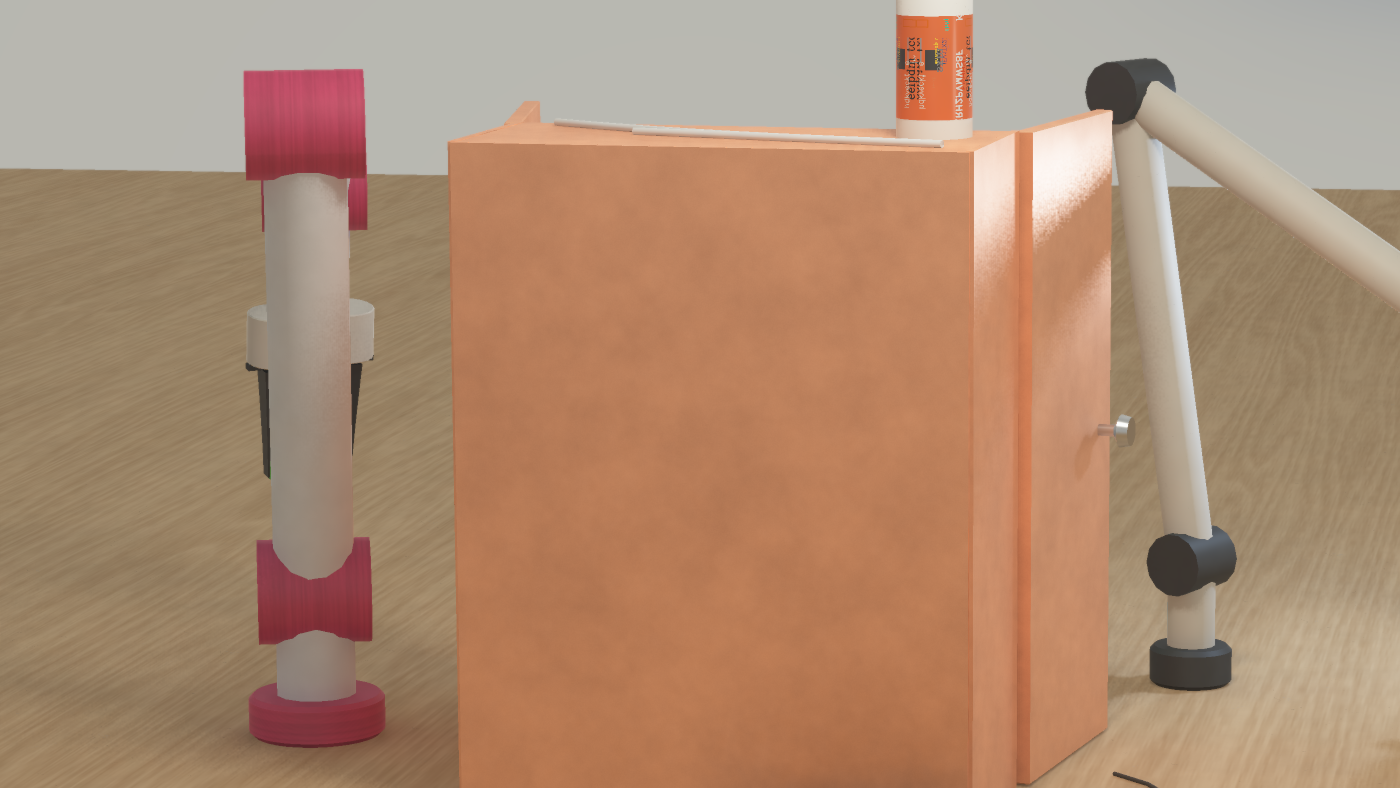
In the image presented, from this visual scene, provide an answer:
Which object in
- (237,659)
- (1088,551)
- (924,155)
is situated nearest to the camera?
(924,155)

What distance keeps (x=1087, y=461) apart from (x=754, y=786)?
1.403ft

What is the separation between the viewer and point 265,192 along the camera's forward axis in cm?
322.2

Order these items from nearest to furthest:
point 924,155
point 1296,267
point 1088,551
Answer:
1. point 924,155
2. point 1088,551
3. point 1296,267

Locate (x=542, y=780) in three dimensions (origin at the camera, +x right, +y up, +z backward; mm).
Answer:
(-124, -304, -3137)

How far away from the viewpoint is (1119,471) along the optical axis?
461.2 centimetres

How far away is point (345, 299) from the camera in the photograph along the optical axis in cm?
326.1

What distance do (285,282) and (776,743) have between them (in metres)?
0.56

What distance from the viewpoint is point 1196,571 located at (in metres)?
3.51

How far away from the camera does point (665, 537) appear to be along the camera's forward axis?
307.7 cm

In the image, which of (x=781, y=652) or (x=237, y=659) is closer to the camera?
(x=781, y=652)

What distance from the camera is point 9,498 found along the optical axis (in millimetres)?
4502

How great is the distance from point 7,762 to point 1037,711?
854 millimetres

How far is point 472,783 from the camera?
315.4 cm

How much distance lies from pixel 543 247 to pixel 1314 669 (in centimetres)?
94.0

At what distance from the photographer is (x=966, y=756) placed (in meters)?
3.04

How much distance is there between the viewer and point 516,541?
122.51 inches

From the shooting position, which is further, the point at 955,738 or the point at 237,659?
the point at 237,659

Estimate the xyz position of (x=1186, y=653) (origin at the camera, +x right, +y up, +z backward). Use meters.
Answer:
(0.430, -0.229, -3.527)

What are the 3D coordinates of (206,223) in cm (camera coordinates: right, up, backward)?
(-88.4, 30.5, -715.3)

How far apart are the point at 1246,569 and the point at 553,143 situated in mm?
1253

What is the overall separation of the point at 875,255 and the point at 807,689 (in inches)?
13.43

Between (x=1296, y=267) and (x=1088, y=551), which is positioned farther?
(x=1296, y=267)
